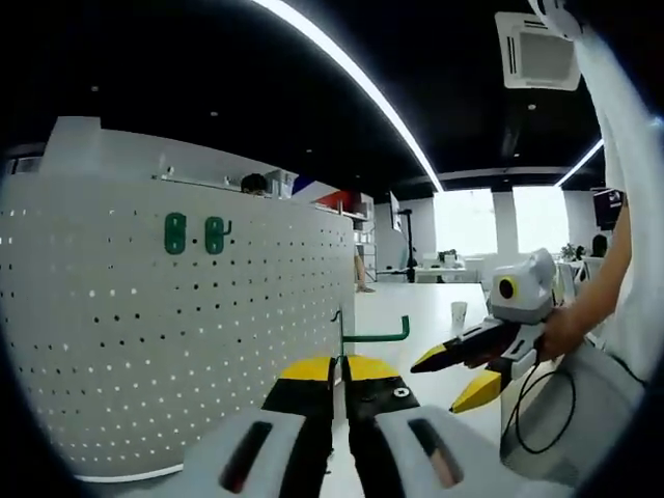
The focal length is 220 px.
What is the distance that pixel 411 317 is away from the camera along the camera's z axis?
0.898m

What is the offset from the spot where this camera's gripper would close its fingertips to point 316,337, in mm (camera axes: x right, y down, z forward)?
(-31, 104, 258)

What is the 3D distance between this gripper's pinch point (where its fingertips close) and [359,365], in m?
0.038

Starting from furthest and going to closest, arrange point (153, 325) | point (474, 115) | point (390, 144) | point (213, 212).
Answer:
point (390, 144)
point (474, 115)
point (213, 212)
point (153, 325)

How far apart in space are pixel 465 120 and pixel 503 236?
3.243m

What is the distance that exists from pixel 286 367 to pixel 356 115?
305.8 cm

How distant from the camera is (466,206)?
4.719 metres

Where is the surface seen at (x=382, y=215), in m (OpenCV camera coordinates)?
(1.164, -0.937, 5.270)

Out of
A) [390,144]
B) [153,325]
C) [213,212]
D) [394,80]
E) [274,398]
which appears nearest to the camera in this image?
[274,398]

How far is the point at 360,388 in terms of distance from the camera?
0.070 m

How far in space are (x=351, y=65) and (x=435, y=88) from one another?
1300 millimetres

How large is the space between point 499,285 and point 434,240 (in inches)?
208.53

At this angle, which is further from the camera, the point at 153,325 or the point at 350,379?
the point at 153,325

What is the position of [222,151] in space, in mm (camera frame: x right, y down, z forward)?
(-1608, -1449, 2603)

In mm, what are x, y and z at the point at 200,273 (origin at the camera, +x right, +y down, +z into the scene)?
(-152, 23, 215)

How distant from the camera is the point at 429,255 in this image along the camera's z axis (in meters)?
3.741

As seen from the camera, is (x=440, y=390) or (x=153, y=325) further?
(x=440, y=390)

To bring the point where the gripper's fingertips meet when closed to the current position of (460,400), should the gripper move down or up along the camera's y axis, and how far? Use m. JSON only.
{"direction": "down", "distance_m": 0.068}

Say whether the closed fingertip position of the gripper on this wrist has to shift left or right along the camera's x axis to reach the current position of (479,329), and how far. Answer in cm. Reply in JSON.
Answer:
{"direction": "right", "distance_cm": 18.1}

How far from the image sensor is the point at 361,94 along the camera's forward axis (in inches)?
84.01

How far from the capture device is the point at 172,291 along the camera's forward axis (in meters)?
0.186

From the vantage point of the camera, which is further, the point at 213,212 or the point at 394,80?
the point at 394,80

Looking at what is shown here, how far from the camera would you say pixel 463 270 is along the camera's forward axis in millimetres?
3038

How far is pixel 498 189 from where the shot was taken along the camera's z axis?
4.318m

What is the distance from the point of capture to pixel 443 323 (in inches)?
30.45

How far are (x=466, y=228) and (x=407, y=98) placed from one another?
371.6 centimetres

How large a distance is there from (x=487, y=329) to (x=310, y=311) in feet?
0.916
